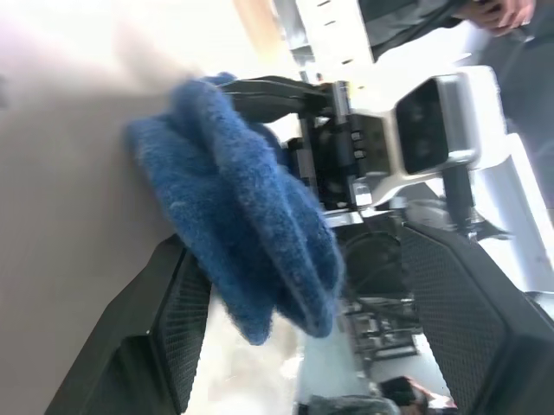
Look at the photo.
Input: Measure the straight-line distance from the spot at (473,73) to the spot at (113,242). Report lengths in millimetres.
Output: Roughly 151 millimetres.
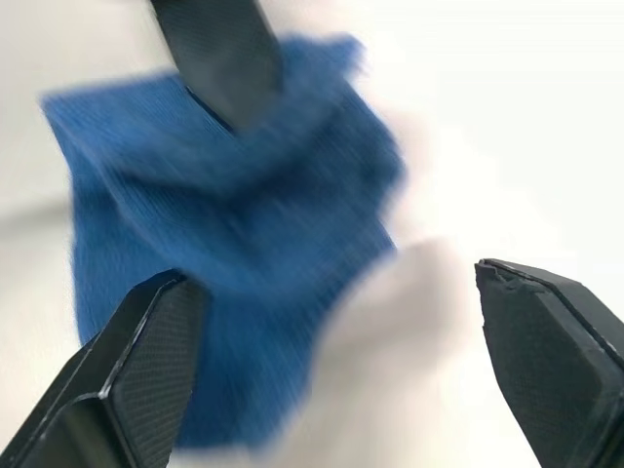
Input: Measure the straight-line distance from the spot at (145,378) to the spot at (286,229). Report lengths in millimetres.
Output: Roughly 48 millimetres.
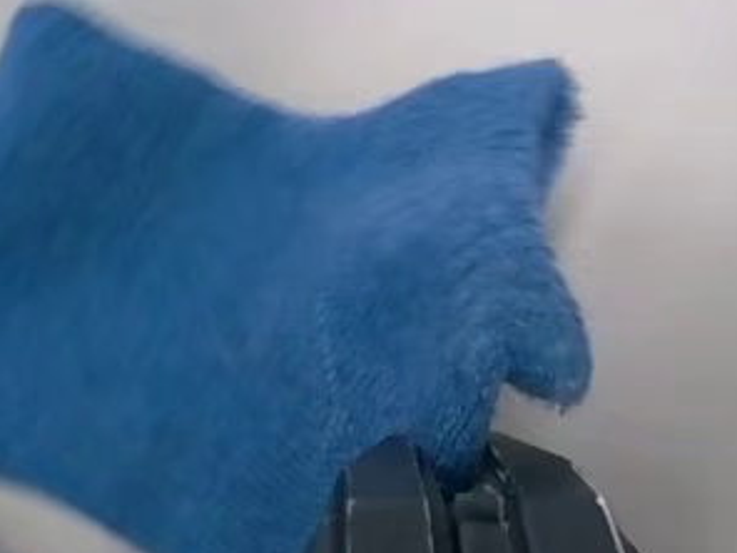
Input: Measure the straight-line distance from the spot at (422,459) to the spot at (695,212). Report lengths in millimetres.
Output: Roughly 109 millimetres.
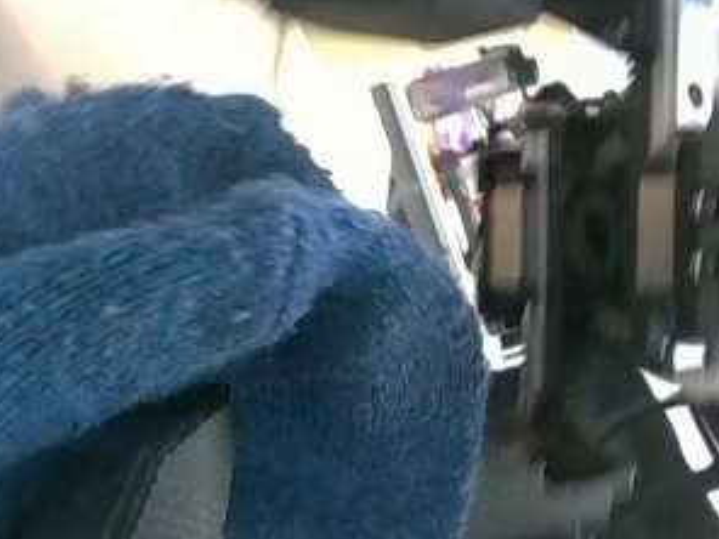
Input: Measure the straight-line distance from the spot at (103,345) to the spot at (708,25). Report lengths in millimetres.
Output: Roughly 123 millimetres.
